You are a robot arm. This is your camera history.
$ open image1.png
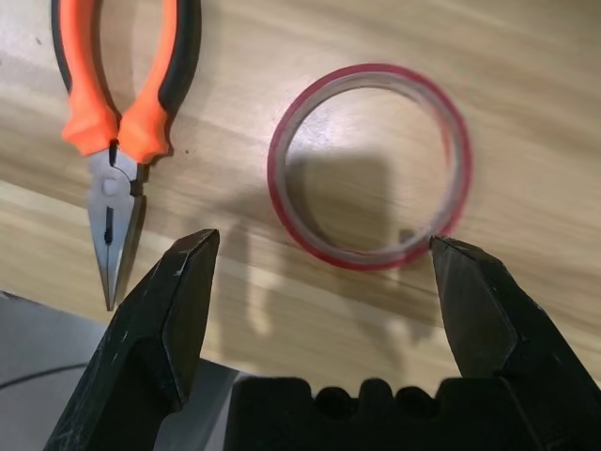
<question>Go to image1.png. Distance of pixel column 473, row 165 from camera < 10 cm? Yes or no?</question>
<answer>no</answer>
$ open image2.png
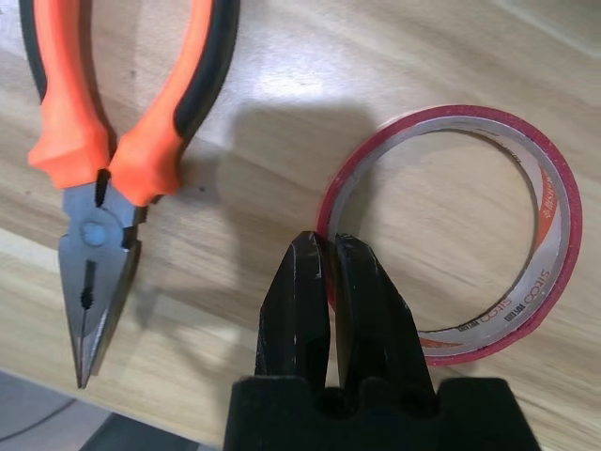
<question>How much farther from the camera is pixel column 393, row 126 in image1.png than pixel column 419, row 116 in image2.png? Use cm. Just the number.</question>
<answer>4.9</answer>
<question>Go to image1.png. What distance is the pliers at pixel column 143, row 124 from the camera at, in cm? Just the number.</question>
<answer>16.6</answer>
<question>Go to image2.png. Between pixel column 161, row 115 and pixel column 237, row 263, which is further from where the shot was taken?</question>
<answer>pixel column 237, row 263</answer>
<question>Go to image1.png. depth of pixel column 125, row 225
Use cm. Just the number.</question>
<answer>17.5</answer>
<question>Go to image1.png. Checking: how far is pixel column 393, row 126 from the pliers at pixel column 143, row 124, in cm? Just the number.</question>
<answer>11.6</answer>
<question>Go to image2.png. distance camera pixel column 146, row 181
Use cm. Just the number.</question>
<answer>12.1</answer>
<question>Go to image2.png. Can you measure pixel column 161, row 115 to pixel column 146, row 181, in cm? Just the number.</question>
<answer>2.2</answer>
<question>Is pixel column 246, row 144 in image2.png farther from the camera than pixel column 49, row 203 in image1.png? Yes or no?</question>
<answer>no</answer>
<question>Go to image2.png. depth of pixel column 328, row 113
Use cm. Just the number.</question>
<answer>13.1</answer>
